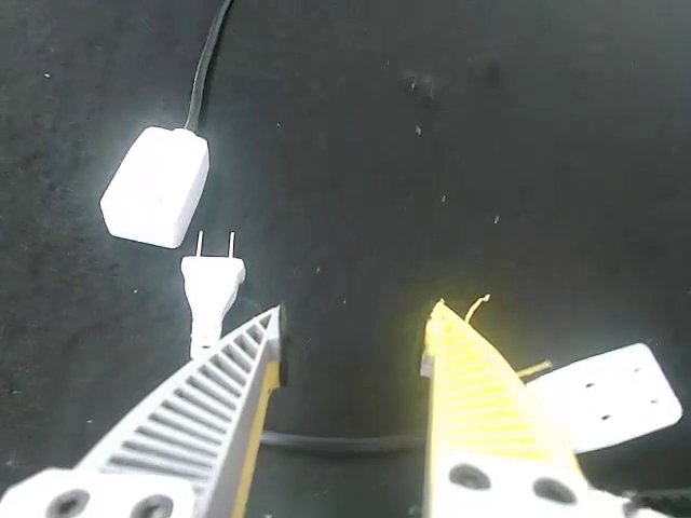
Is the socket at (x=607, y=394) more than 40 cm from where the picture was taken? -> No
Report the depth value at the loose white plug at (x=211, y=285). I need it in cm. Leave out the unit. -> 19.0
Quick check: how far is the loose white plug at (x=211, y=285) from the socket at (x=607, y=394)? I need it in cm. Leave out the unit. -> 15.6
